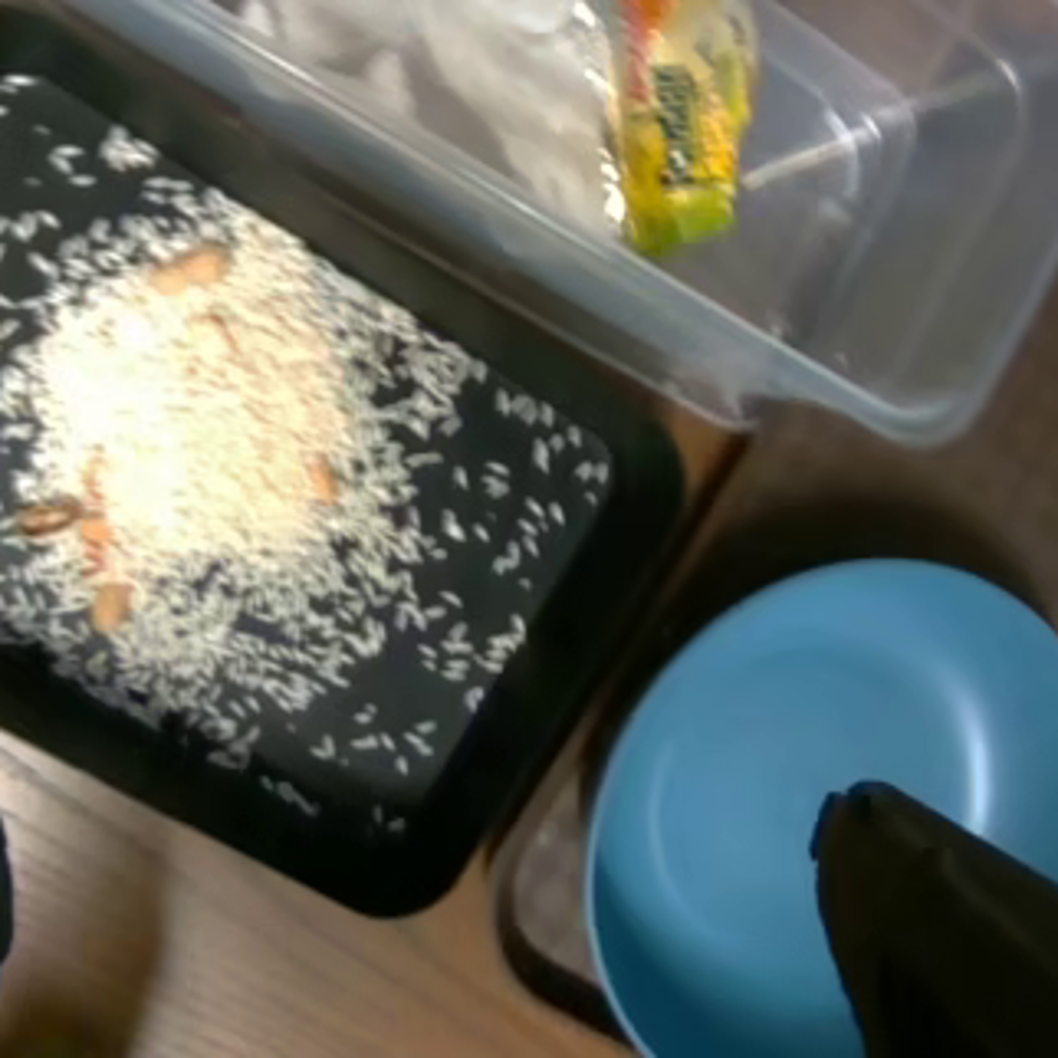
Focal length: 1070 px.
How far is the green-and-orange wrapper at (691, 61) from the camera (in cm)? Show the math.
Real size ≈ 4.3 cm
Opposite edges: (612, 68), (750, 57)
Size in pixels = √((750 − 612)² + (68 − 57)²) = 138 px
Depth = focal length × real size ÷ size in pixels = 1070 × 4.3 ÷ 138 = 33.3 cm
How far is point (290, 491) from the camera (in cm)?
36.3
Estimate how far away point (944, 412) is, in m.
0.294
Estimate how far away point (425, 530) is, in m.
0.374
